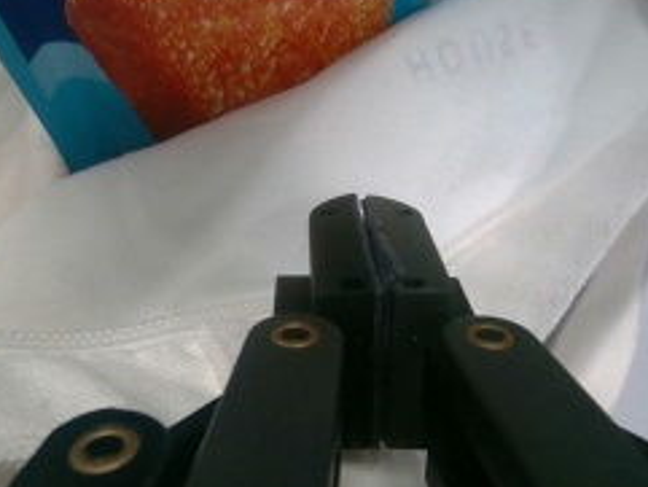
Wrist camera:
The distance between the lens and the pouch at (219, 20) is 0.123 m.
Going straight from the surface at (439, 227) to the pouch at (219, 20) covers 0.070 m.
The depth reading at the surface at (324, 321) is 0.077 m.
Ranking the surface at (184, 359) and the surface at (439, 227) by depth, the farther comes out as the surface at (439, 227).
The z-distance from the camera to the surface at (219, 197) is 0.122 m.
